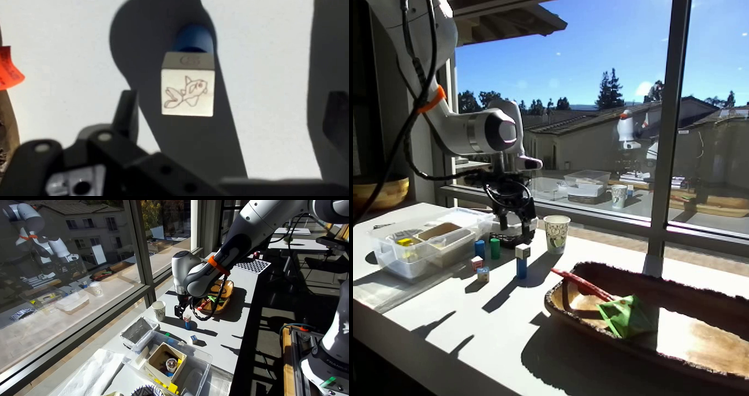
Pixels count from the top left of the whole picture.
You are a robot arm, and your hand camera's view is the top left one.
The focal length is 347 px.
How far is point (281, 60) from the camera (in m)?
0.280
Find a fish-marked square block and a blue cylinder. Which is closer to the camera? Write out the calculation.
Fish-marked square block: pixel (187, 92), depth ~ 19.9 cm
Blue cylinder: pixel (194, 38), depth ~ 24.6 cm
Comparison: 19.9 < 24.6
Closer to the camera: fish-marked square block
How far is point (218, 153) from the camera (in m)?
0.320
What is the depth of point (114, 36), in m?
0.286
